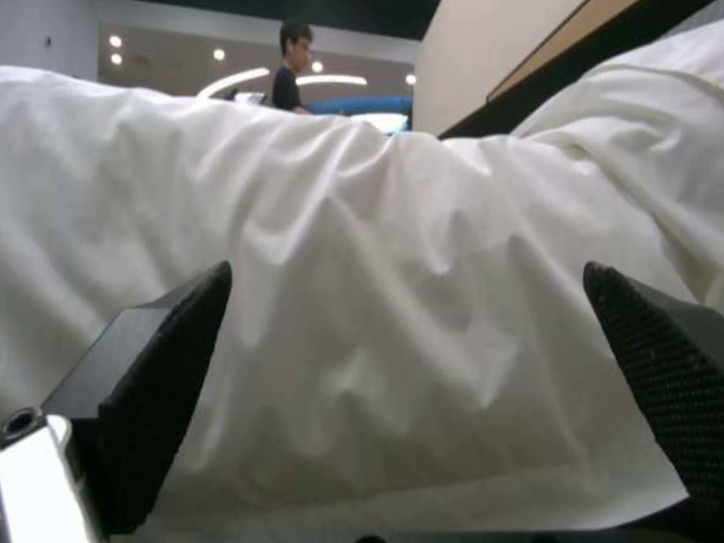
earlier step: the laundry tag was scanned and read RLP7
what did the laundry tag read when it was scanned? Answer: the laundry tag read RLP7.
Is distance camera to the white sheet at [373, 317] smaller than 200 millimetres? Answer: no
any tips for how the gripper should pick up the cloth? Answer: pinch a raised fold gently
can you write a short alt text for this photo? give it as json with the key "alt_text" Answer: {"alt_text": "two black gripper fingers in front of rumpled white fabric, with a person in a dark shirt in the background"}
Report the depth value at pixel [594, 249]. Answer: 287 millimetres
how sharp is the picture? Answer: it's a bit soft and grainy, without much fine detail.
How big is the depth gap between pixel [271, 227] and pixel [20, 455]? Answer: 215 millimetres
